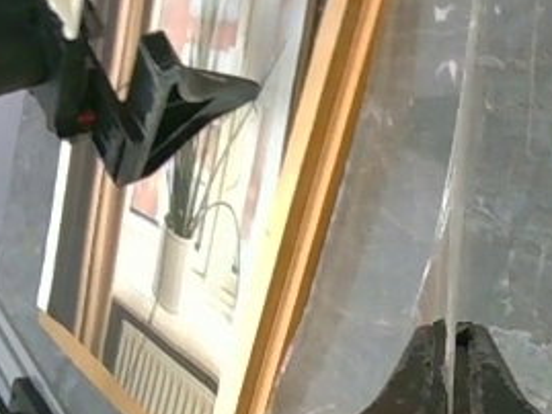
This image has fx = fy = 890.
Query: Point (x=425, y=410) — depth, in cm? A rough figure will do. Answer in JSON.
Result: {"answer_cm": 10}
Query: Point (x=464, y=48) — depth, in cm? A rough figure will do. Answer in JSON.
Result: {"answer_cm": 34}
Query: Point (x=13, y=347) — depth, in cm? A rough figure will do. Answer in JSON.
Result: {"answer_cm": 79}
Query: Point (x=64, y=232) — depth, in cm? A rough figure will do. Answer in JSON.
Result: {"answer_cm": 69}
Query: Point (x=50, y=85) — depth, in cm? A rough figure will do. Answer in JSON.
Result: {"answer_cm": 40}
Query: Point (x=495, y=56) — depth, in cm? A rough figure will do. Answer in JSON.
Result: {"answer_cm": 33}
